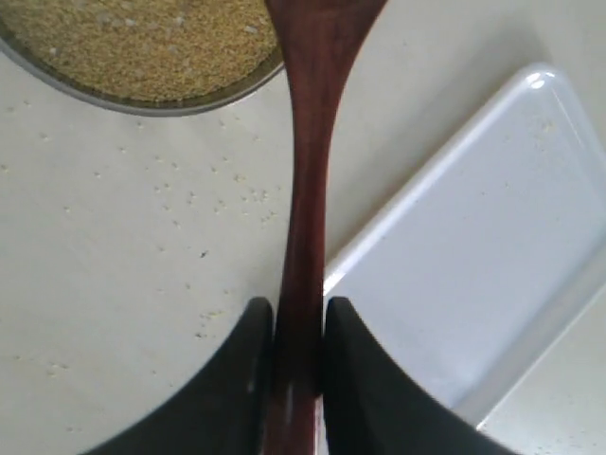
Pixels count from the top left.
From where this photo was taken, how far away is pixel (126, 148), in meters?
about 0.233 meters

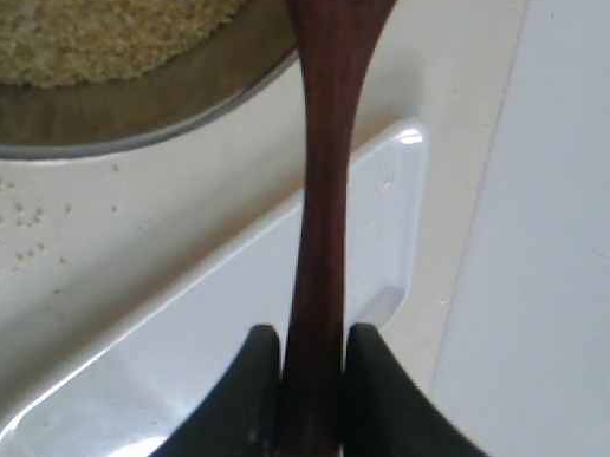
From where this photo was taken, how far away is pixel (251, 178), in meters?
about 0.247 meters

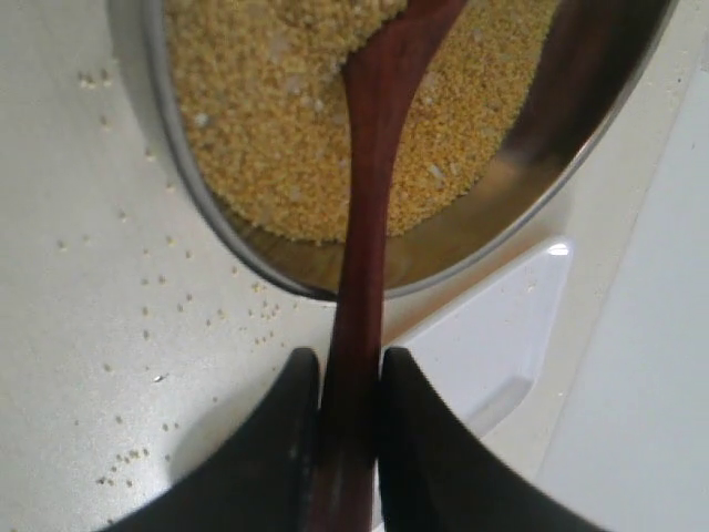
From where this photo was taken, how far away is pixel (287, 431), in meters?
about 0.083 meters

